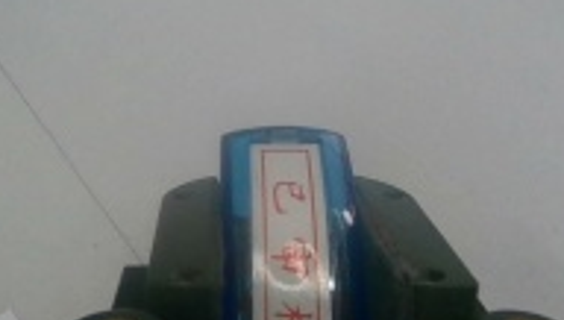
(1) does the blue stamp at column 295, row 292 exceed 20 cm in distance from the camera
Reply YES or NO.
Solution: NO
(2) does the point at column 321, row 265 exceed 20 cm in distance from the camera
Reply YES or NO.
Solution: NO
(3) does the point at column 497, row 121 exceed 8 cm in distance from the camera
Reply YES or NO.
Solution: YES
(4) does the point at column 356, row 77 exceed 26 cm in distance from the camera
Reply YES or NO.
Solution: NO
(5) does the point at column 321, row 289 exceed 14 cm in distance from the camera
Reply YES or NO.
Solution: NO
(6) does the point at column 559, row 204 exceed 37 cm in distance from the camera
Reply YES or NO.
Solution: NO
